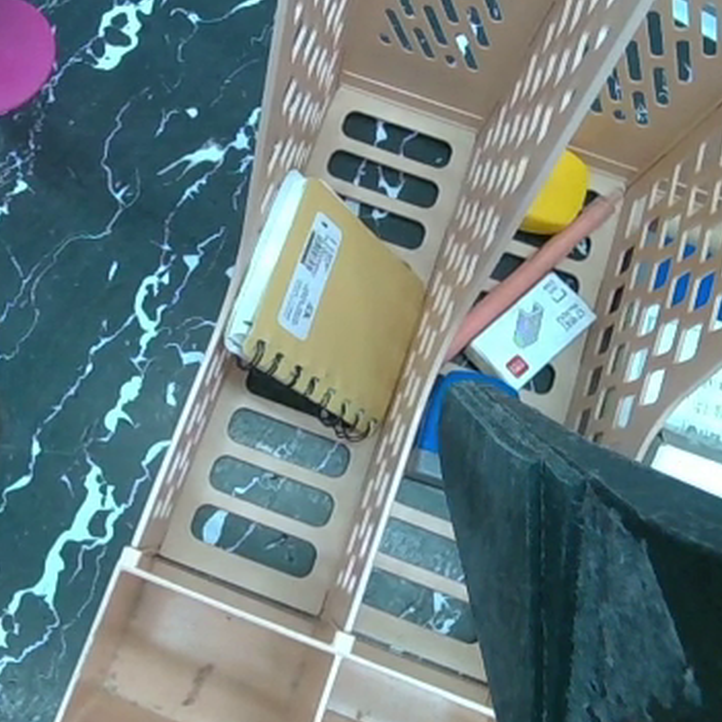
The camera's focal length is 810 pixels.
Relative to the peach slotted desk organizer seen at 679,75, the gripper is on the left.
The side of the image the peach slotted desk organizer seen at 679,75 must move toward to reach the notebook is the left.
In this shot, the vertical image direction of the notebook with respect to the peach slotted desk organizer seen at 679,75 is down.
